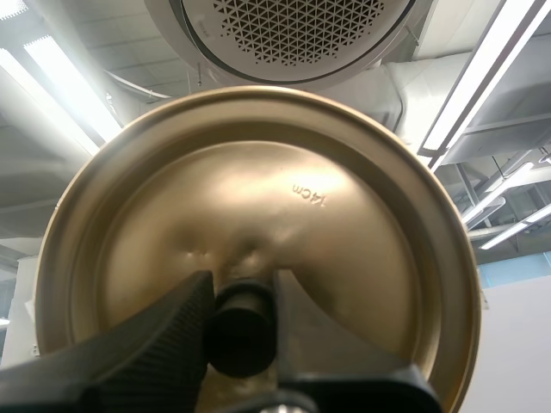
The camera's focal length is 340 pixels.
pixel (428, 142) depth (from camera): 84.3 inches
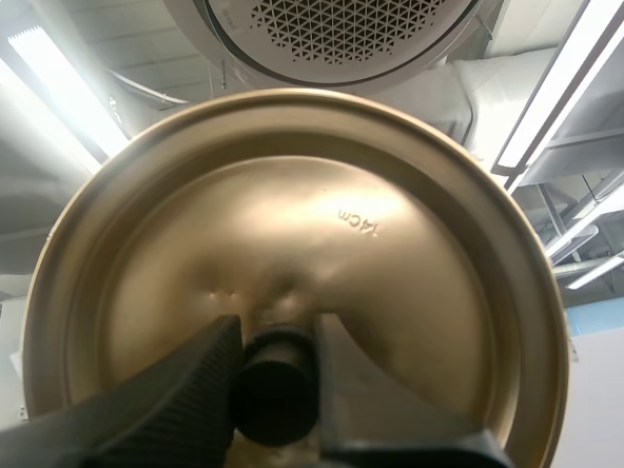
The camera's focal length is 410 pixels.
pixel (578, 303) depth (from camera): 171.1 inches
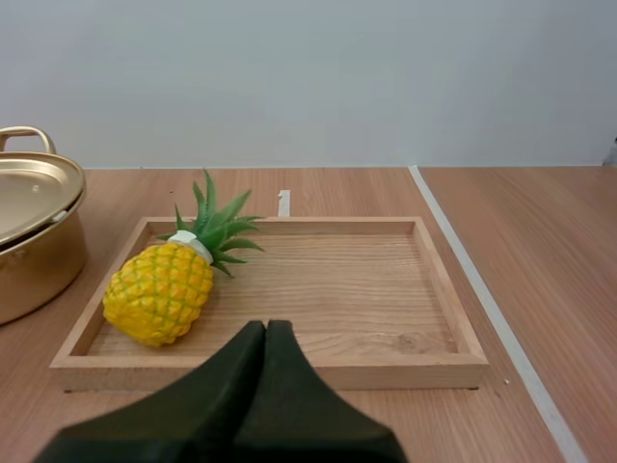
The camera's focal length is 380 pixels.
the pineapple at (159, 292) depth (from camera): 8.6 inches
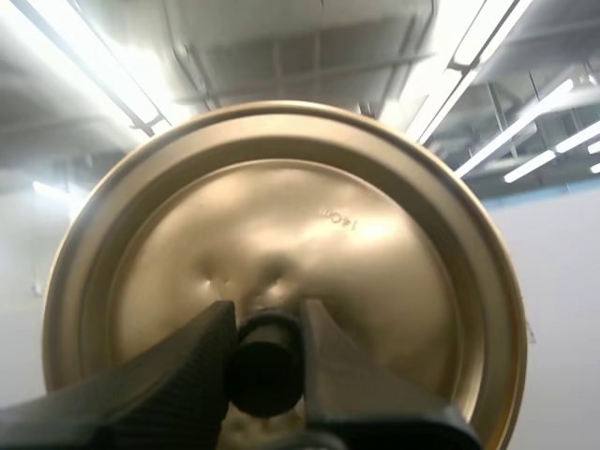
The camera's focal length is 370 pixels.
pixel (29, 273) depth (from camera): 136.3 inches
